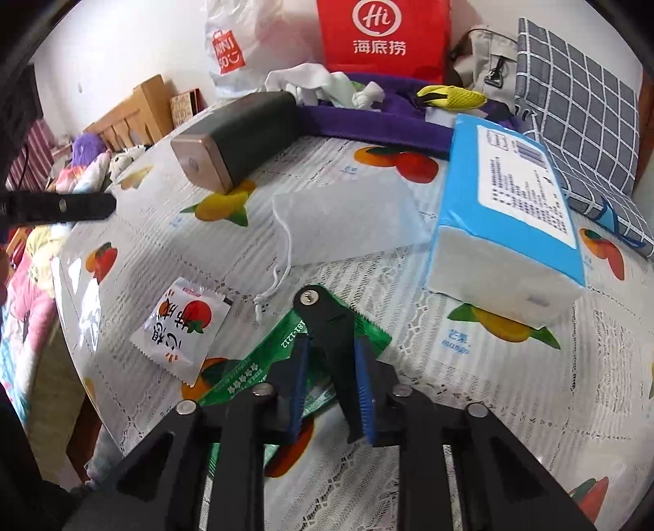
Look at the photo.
What's the camera's distance to pixel (307, 267) in centimetres? Just the number.

15.9

Along the viewing direction, how far away is pixel (189, 337) in centimetres? Just the number.

13.6

How far does pixel (288, 465) lie from the point of view of this shot in centimetres? Just the number.

9.8

